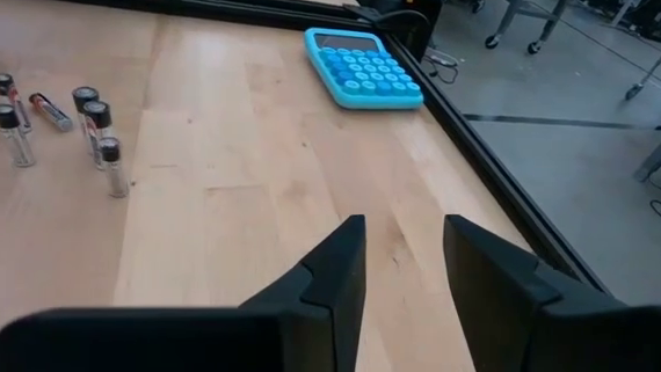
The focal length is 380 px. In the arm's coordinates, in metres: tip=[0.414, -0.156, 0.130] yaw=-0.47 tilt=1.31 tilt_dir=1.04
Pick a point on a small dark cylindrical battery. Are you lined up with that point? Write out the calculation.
Small dark cylindrical battery: at (8, 121)
Going straight down, the gripper lands: below the image
Offset right in the image ≈ -0.213 m
Offset up in the image ≈ 0.119 m
Image right, in the arm's axes = (cos(yaw), sin(yaw)) = (cos(-0.47), sin(-0.47)) = (0.892, -0.453)
Image up, in the arm's axes = (-sin(yaw), cos(yaw)) = (0.453, 0.892)
Move = offset right × image right + offset up × image up = -0.213 × (0.892, -0.453) + 0.119 × (0.453, 0.892) = (-0.136, 0.203) m
New position = tip + move = (0.414, -0.156) + (-0.136, 0.203) = (0.278, 0.047) m
Length of the move = √((-0.136)² + 0.203²) = 0.244 m
Lined up (within 0.02 m)? 0.244 ≥ 0.02, so no
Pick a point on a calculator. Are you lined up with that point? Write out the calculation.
Calculator: at (369, 82)
Going straight down, the gripper lands: below the image
Offset right in the image ≈ 0.011 m
Offset up in the image ≈ 0.304 m
Image right, in the arm's axes = (cos(yaw), sin(yaw)) = (cos(-0.47), sin(-0.47)) = (0.892, -0.453)
Image up, in the arm's axes = (-sin(yaw), cos(yaw)) = (0.453, 0.892)
Move = offset right × image right + offset up × image up = 0.011 × (0.892, -0.453) + 0.304 × (0.453, 0.892) = (0.148, 0.266) m
New position = tip + move = (0.414, -0.156) + (0.148, 0.266) = (0.562, 0.110) m
Length of the move = √(0.148² + 0.266²) = 0.304 m
Lined up (within 0.02 m)? 0.304 ≥ 0.02, so no
